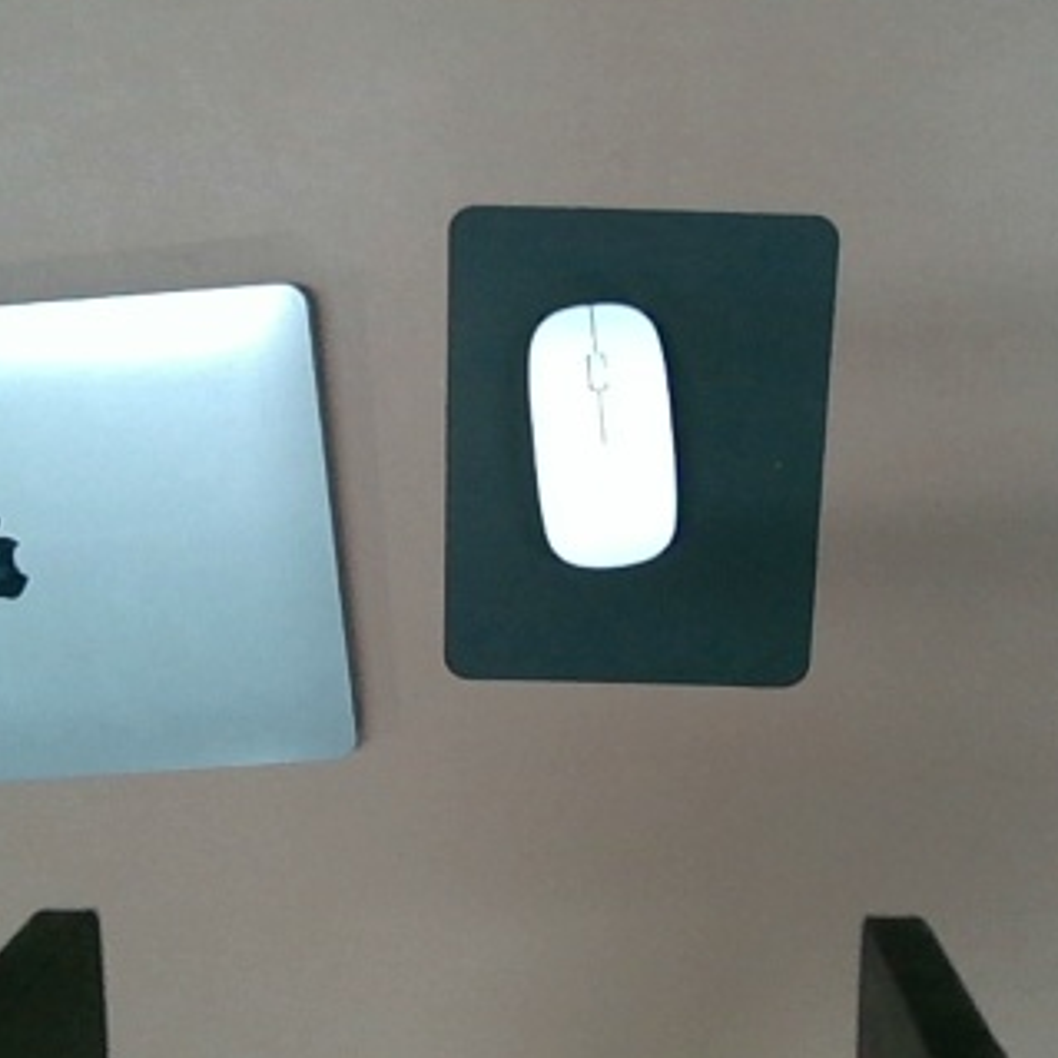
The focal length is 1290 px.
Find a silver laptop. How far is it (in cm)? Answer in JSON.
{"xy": [8, 538], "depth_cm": 55.8}
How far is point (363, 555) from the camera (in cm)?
57.0
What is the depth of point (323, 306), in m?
0.548
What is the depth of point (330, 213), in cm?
54.0
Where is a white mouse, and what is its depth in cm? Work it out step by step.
Location: (598, 373)
Edges: (592, 307), (614, 568)
Size in the image = √((614 - 592)² + (568 - 307)²) = 262 px
Physical size ≈ 10.9 cm
Depth = focal length × physical size / size in the image = 1290 × 10.9 / 262 = 53.7 cm
